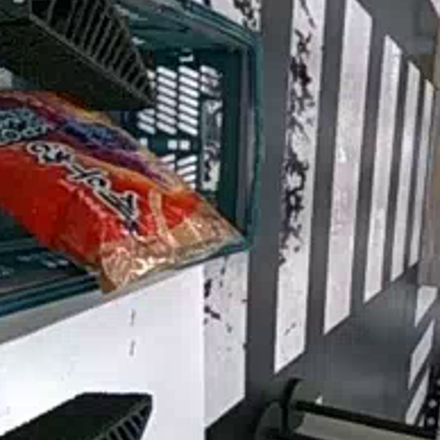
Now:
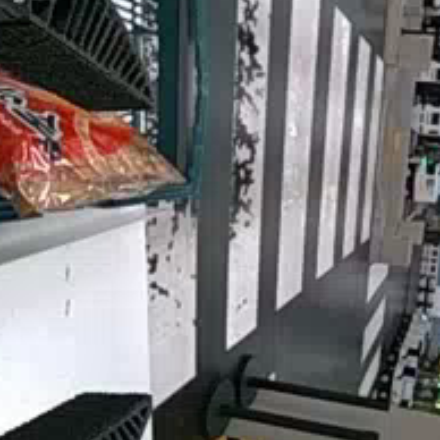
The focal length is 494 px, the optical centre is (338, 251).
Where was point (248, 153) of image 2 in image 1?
[298, 180]
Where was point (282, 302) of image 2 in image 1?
[330, 326]
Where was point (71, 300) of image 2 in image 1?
[135, 339]
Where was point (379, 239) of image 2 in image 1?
[428, 262]
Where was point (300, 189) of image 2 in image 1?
[349, 214]
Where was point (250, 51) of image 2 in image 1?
[302, 82]
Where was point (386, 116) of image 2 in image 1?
[435, 139]
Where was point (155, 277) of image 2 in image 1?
[208, 302]
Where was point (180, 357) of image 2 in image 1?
[230, 380]
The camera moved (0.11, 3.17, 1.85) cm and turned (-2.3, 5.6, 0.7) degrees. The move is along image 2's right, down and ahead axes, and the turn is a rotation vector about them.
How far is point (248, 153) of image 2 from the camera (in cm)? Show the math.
Same point in image 1: (298, 180)
Lens distortion: small
Corrected for the turn = (298, 180) rotated by (2.3, -5.6, -0.7) degrees = (247, 159)
Parallax in y = 159 − 153 = 6 px, too small to triangulate
Depth by eye ≈ 265.9 cm
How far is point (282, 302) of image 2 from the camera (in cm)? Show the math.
Same point in image 1: (330, 326)
Lens distortion: small
Corrected for the turn = (330, 326) rotated by (2.3, -5.6, -0.7) degrees = (282, 307)
Parallax in y = 307 − 302 = 5 px, too small to triangulate
Depth by eye ≈ 345.9 cm
